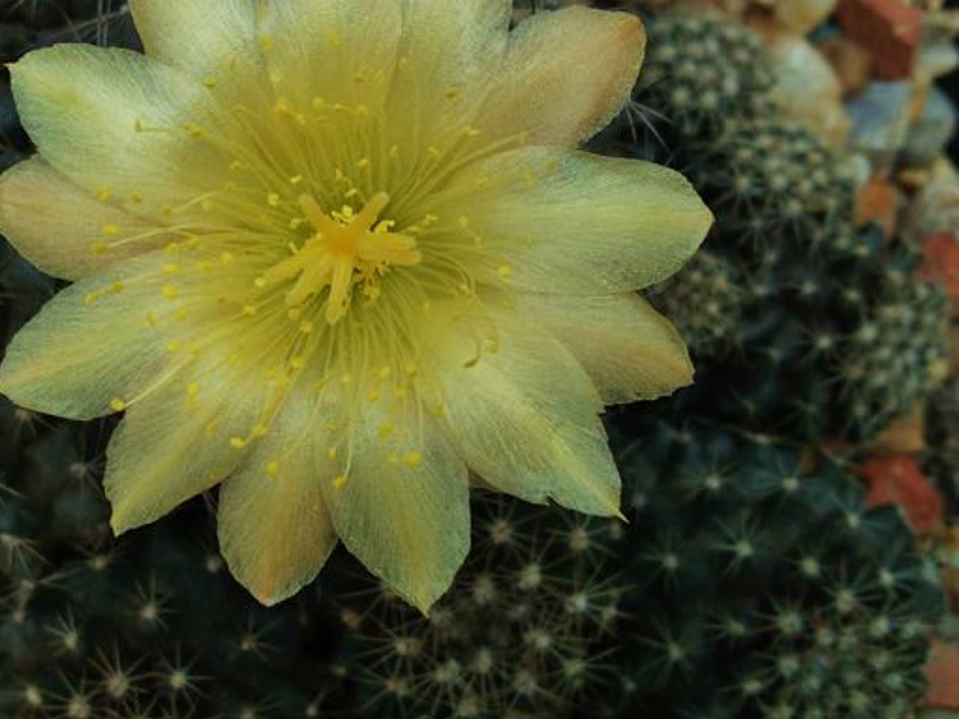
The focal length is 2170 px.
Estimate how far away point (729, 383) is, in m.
0.140
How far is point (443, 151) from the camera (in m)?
0.110
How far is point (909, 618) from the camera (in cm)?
13.2
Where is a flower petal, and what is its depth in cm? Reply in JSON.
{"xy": [588, 220], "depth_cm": 10.6}
